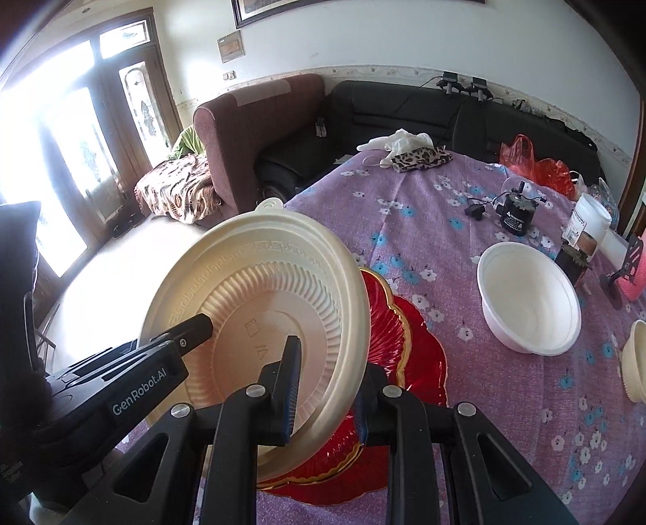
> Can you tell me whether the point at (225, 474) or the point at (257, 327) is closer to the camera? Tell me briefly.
Should be the point at (225, 474).
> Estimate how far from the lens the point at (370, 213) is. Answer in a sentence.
The camera is 38.0 centimeters from the point at (370, 213).
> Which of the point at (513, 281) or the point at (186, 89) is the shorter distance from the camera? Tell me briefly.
The point at (513, 281), it seems.
